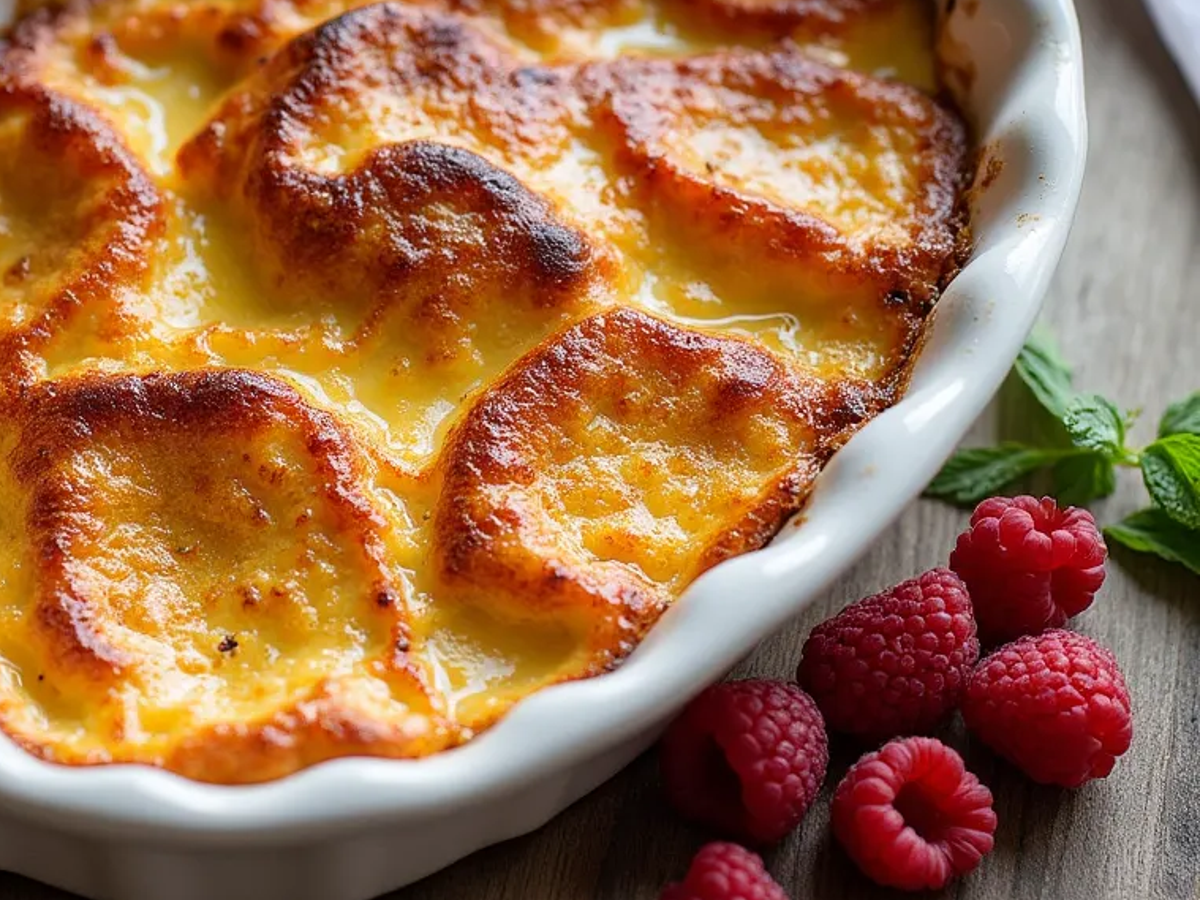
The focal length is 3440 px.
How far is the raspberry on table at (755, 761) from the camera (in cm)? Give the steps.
Edge pixels: (661, 759), (828, 759)
Actual size ≈ 2.3 cm
Size in pixels = 828 − 661 = 167 px
Depth = focal length × actual size / size in pixels = 3440 × 2.3 / 167 = 47.4 cm
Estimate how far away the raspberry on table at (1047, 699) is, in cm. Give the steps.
Edge pixels: (961, 708), (1131, 708)
Actual size ≈ 2.4 cm
Size in pixels = 1131 − 961 = 170 px
Depth = focal length × actual size / size in pixels = 3440 × 2.4 / 170 = 48.6 cm
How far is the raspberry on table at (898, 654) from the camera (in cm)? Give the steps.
Edge pixels: (798, 682), (973, 606)
Actual size ≈ 2.7 cm
Size in pixels = √((973 − 798)² + (682 − 606)²) = 191 px
Depth = focal length × actual size / size in pixels = 3440 × 2.7 / 191 = 48.6 cm
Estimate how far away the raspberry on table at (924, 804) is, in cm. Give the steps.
Edge pixels: (830, 816), (996, 816)
Actual size ≈ 2.3 cm
Size in pixels = 996 − 830 = 166 px
Depth = focal length × actual size / size in pixels = 3440 × 2.3 / 166 = 47.7 cm
